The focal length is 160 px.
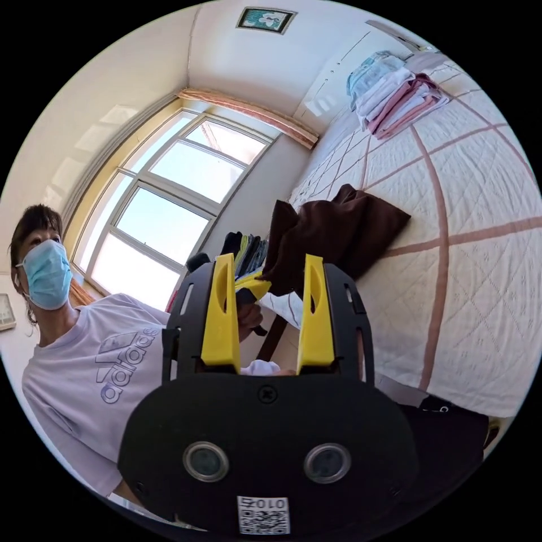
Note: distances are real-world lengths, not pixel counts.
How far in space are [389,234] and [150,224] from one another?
81.01 inches

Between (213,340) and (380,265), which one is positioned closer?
(213,340)

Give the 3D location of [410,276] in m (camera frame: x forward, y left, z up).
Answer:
(0.149, -0.170, 0.000)

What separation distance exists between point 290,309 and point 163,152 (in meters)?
2.524

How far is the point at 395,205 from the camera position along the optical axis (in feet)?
0.664

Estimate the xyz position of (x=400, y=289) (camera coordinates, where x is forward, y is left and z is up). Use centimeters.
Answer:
(15.8, -16.1, -1.5)

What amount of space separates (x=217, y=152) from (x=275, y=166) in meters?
0.846

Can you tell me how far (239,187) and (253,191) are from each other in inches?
6.31

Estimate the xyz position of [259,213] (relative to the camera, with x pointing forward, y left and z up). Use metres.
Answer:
(1.528, 0.114, 0.643)

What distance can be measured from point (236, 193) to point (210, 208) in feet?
1.116

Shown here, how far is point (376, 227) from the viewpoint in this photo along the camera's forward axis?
202mm

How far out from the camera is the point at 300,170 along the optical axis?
63.82 inches

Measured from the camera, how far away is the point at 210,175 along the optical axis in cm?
161.2

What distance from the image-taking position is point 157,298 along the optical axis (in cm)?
147.1

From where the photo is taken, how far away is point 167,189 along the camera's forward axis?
1460 millimetres

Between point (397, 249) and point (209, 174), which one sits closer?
point (397, 249)

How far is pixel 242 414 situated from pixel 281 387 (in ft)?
0.053

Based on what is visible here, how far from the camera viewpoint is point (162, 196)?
145.6cm

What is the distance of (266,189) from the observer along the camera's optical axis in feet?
5.080

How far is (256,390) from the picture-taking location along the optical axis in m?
0.046

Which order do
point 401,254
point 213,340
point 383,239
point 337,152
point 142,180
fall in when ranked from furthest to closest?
point 142,180 > point 337,152 > point 383,239 > point 401,254 > point 213,340

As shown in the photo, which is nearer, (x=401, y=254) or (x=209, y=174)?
(x=401, y=254)

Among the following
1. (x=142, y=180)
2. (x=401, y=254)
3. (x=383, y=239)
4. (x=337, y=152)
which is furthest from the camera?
(x=142, y=180)
